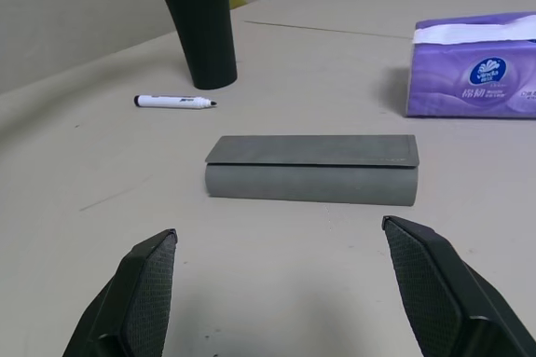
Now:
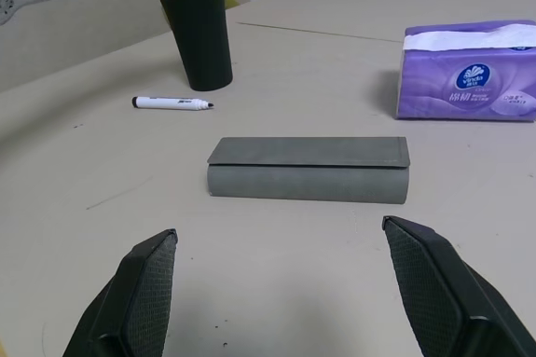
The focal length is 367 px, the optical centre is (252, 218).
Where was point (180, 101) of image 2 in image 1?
[182, 99]
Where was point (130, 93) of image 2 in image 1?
[131, 91]
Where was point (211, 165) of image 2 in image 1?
[209, 164]
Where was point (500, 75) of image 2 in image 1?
[517, 70]
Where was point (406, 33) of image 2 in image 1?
[417, 26]
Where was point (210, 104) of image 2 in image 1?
[213, 103]
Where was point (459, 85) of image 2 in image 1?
[472, 80]
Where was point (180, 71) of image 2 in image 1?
[184, 69]
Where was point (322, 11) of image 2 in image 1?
[331, 9]
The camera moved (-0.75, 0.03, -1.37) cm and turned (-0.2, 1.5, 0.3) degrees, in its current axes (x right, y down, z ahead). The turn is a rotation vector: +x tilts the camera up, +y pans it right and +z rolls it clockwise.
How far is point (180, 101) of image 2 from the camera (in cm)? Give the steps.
Match in image 1: (182, 99)
Lens distortion: small
Without the rotation = (182, 99) rotated by (0.2, -1.5, -0.3) degrees = (171, 97)
Parallax in x = 171 − 180 = -9 px, too small to triangulate
Estimated depth ≈ 44.6 cm
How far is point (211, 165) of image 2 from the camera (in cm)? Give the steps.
Match in image 1: (209, 164)
Lens distortion: small
Without the rotation = (209, 164) rotated by (0.2, -1.5, -0.3) degrees = (199, 163)
Parallax in x = 199 − 211 = -12 px
Pixels from centre = 199 − 252 = -53 px
Depth = (focal length × move right − pixels from centre × move ahead) ÷ parallax = (367 × (-0.75) − (-53) × (-1.37)) ÷ (-12) = (-275.25 − 72.61) ÷ (-12) = -347.86 ÷ (-12) = 29.0 cm
